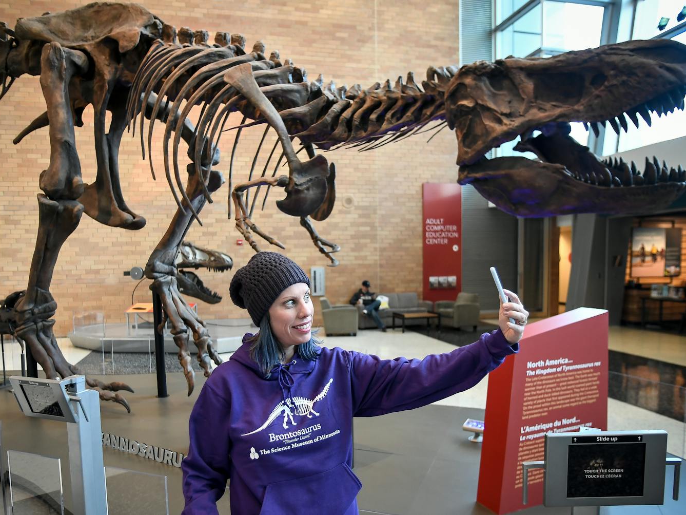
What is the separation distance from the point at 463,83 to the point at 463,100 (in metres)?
0.10

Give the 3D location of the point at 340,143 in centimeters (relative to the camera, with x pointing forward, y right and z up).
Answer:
(326, -2, 73)

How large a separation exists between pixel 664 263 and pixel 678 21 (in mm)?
4855

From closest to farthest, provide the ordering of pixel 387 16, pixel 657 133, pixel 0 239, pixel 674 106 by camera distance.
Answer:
pixel 674 106
pixel 657 133
pixel 0 239
pixel 387 16

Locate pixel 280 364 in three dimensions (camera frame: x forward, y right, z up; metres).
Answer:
(1.45, -0.18, -0.30)

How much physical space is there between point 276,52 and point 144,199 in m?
7.13

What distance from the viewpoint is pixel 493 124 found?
2.58 metres

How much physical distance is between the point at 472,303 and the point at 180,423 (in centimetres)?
775

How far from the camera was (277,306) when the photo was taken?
145 centimetres

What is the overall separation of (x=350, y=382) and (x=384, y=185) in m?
10.1

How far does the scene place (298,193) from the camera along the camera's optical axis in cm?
294

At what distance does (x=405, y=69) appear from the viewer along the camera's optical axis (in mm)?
11296

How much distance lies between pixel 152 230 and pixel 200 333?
6.94 metres

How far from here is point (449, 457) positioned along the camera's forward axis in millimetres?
3582

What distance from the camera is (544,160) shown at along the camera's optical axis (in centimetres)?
259

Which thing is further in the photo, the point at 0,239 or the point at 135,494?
the point at 0,239

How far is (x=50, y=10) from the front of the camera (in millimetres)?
9461

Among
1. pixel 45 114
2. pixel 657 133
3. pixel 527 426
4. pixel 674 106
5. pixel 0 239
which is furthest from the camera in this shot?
pixel 0 239

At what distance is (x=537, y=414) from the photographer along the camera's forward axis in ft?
9.34

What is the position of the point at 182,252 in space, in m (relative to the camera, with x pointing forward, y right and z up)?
(7.73, -2.42, 0.07)

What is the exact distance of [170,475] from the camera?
319cm

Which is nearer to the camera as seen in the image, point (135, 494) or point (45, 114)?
point (135, 494)
